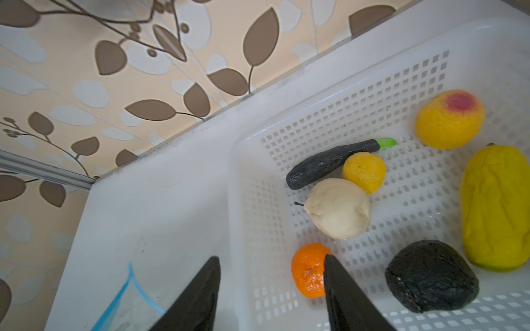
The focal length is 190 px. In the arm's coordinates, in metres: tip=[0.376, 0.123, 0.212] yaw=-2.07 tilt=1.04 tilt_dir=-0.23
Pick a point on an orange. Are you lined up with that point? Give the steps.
Orange: at (308, 259)
Where the gripper would land if lowered vertically: (330, 270)
Error right in the picture ~ -0.017 m
Error up in the picture ~ 0.011 m
Picture right, in the arm's axes = (cos(yaw), sin(yaw)) = (cos(-2.07), sin(-2.07)) = (-0.479, -0.878)
Picture up, in the arm's axes = (-sin(yaw), cos(yaw)) = (0.878, -0.479)
Move = error right * picture right + error up * picture up = -0.017 * (-0.479, -0.878) + 0.011 * (0.878, -0.479) = (0.018, 0.010) m
Target = tip + move = (0.376, 0.123) + (0.018, 0.010) = (0.394, 0.133) m
Distance to move = sqrt(0.018**2 + 0.010**2) = 0.021 m
Lined up (within 0.02 m)? 0.021 >= 0.02, so no
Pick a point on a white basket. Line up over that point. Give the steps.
White basket: at (477, 59)
Where the gripper would land if lowered vertically: (330, 270)
Error right in the picture ~ 0.207 m
Error up in the picture ~ 0.195 m
Picture right, in the arm's axes = (cos(yaw), sin(yaw)) = (cos(-2.07), sin(-2.07)) = (-0.479, -0.878)
Picture up, in the arm's axes = (-sin(yaw), cos(yaw)) = (0.878, -0.479)
Move = error right * picture right + error up * picture up = 0.207 * (-0.479, -0.878) + 0.195 * (0.878, -0.479) = (0.072, -0.275) m
Target = tip + move = (0.376, 0.123) + (0.072, -0.275) = (0.448, -0.152) m
Distance to move = sqrt(0.072**2 + (-0.275)**2) = 0.284 m
Lined up to begin with (within 0.02 m)? 0.284 >= 0.02, so no
